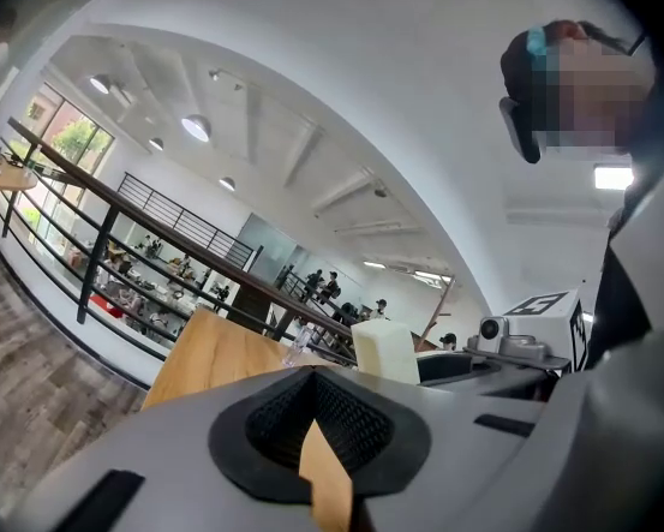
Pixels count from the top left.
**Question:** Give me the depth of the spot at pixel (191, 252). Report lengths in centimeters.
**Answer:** 81.9 centimeters

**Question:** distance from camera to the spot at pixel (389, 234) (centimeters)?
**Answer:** 500.3 centimeters

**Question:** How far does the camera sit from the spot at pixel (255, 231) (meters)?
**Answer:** 6.397 meters

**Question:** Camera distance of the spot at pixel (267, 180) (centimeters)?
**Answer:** 566.1 centimeters

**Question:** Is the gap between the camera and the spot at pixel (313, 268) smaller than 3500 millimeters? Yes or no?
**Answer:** no

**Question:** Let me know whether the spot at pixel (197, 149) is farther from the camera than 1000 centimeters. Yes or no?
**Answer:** no

